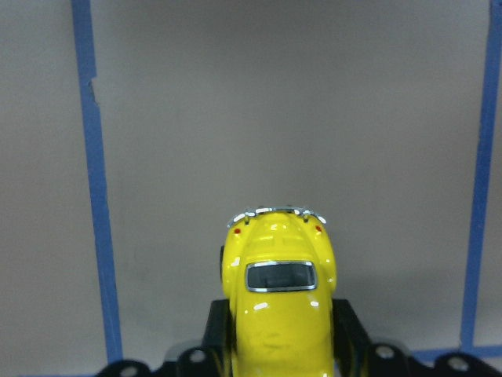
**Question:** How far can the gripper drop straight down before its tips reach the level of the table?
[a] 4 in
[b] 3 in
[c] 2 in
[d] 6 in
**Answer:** b

